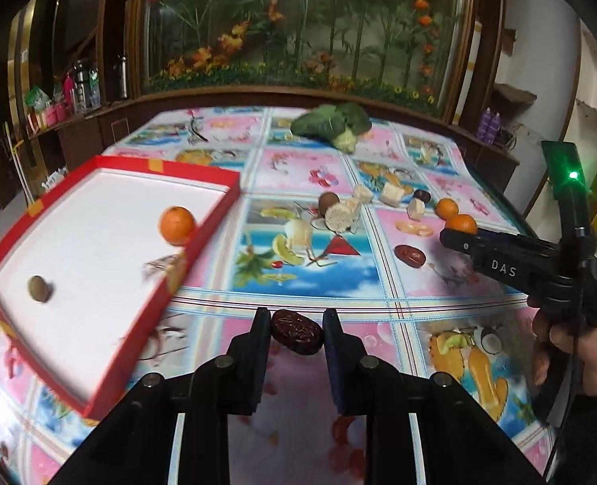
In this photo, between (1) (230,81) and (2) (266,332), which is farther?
(1) (230,81)

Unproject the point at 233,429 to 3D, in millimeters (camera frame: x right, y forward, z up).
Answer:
(-36, 104, -102)

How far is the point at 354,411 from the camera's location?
6.3cm

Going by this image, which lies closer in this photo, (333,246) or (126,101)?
(333,246)

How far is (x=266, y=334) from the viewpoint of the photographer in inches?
4.08

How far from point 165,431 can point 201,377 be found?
24 mm

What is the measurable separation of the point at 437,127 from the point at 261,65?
39.08 inches

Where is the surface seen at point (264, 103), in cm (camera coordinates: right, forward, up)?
(-16.3, 106.5, 68.5)

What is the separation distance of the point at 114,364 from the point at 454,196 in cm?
46.3

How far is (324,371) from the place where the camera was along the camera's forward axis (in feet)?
0.45

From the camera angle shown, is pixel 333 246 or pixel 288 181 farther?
pixel 288 181

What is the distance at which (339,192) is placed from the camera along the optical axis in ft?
0.96

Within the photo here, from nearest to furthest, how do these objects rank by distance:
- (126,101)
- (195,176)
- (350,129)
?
(195,176) → (350,129) → (126,101)

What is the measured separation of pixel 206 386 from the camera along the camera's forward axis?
0.209 ft

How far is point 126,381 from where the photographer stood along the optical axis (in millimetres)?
106

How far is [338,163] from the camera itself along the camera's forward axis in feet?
1.18

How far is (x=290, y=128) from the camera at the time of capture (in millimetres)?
414

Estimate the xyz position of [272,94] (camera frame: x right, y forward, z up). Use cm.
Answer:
(-12.4, 103.1, 71.8)

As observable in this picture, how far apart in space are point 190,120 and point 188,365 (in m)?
0.50

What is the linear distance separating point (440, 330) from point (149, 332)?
0.703ft

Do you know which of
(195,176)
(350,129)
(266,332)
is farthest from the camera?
(350,129)

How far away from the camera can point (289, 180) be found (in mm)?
300

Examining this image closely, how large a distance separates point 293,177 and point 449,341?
0.837ft
